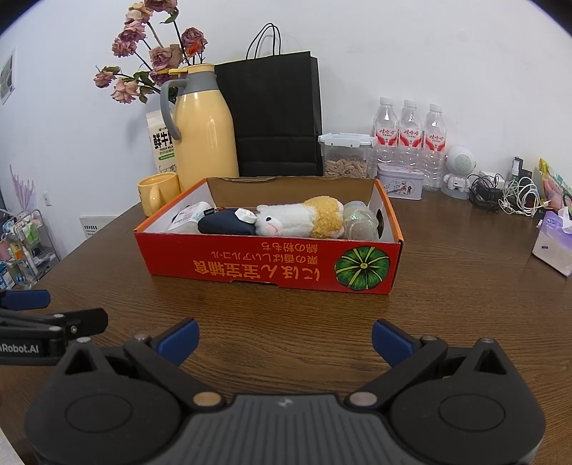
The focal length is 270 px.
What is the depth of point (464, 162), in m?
0.519
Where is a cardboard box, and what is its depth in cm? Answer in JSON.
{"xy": [340, 265], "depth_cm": 28.0}
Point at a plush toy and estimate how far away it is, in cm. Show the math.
Position in the image: (316, 218)
Endpoints: (256, 217), (342, 217)
Span in pixels = 342 − 256 = 86 px
Actual span ≈ 11.2 cm
Distance = focal length × actual span / span in pixels = 270 × 11.2 / 86 = 35.2 cm
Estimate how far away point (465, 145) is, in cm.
54.6
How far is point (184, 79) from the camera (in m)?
0.420
